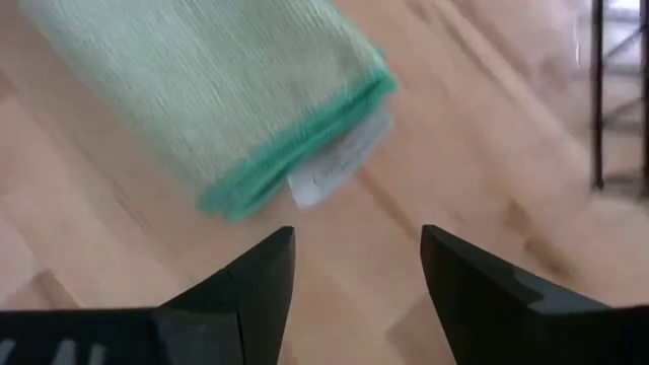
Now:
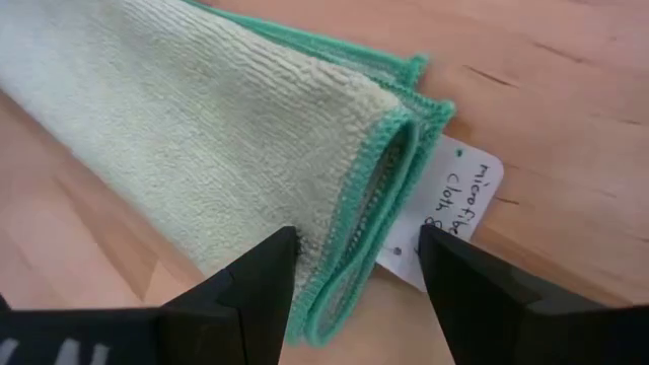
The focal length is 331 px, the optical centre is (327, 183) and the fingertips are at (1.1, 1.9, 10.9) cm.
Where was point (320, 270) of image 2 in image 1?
[268, 146]
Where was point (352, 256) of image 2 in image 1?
[289, 151]
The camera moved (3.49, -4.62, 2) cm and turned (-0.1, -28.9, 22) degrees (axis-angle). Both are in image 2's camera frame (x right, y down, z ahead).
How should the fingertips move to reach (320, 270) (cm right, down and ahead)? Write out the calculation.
Match in image 1: (268, 146)
Lens distortion: small
Corrected for the turn = (268, 146) rotated by (0.1, 28.9, -22) degrees = (425, 137)
Shift in y = 137 - 270 = -133 px
Pixels from centre = 137 - 183 = -46 px
Depth = (focal length * move down - pixels from centre * move ahead) / shift = (331 * (-4.62) - (-46) * 2) / (-133) = (-1529.22 - (-92)) / (-133) = -1437.22 / (-133) = 10.8 cm
Right of the camera = (x - centre x) * depth / focal length = (320 - 327) * 10.8 / 331 = -0.2 cm
Down from the camera = (y - centre y) * depth / focal length = (270 - 183) * 10.8 / 331 = 2.8 cm
Offset = (right, down, depth) - fingertips = (-0.2, 2.8, 10.8) - (1.1, 1.9, 10.9) = (-1.3, 0.9, -0.1) cm
Would closing now pinch that exact spot? yes
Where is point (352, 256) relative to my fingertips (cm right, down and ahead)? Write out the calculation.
Match in image 1: (289, 151)
Lens distortion: small
Corrected for the turn = (289, 151) rotated by (0.1, 28.9, -22) degrees = (448, 132)
Shift in y = 132 - 256 = -124 px
Pixels from centre = 132 - 183 = -51 px
Depth = (focal length * move down - pixels from centre * move ahead) / shift = (331 * (-4.62) - (-51) * 2) / (-124) = (-1529.22 - (-102)) / (-124) = -1427.22 / (-124) = 11.5 cm
Right of the camera = (x - centre x) * depth / focal length = (352 - 327) * 11.5 / 331 = 0.9 cm
Down from the camera = (y - centre y) * depth / focal length = (256 - 183) * 11.5 / 331 = 2.5 cm
Offset = (right, down, depth) - fingertips = (0.9, 2.5, 11.5) - (1.1, 1.9, 10.9) = (-0.2, 0.6, 0.6) cm
Would closing now pinch that exact spot? yes
